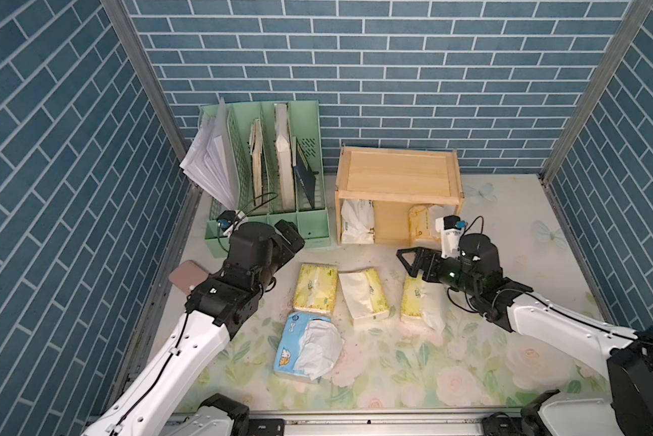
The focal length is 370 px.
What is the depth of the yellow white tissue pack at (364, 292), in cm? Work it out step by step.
True span ≈ 12.9 cm
Opposite edges: (357, 268), (371, 317)
Apparent span = √((371 − 357)² + (317 − 268)²) = 51 px
Distance = focal length × true span ÷ apparent span = 370 × 12.9 ÷ 51 = 93.6 cm
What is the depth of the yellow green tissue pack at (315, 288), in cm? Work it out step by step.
True span ≈ 12.9 cm
Opposite edges: (312, 313), (318, 263)
Apparent span = √((318 − 312)² + (313 − 263)²) = 50 px
Distance = focal length × true span ÷ apparent span = 370 × 12.9 ÷ 50 = 95.5 cm
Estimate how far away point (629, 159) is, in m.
0.904
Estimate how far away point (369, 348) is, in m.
0.879
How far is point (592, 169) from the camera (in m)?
1.049
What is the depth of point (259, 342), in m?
0.883
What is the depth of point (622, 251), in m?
0.932
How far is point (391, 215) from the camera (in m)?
1.101
